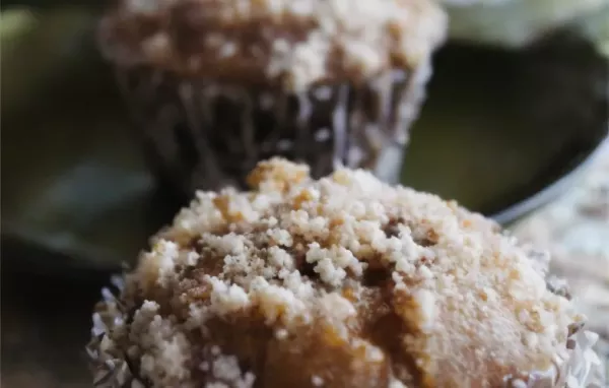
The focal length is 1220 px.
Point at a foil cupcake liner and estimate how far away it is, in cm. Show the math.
Pixel: (269, 126)
Edges: (138, 126), (415, 117)
Apparent span = √((415 - 138)² + (126 - 117)²) = 277 px
Real span ≈ 6.0 cm
Distance from the camera = focal length · real span / apparent span = 1220 · 6.0 / 277 = 26.4 cm
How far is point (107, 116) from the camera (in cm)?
29.8
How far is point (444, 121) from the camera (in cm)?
29.1
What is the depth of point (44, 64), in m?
0.309
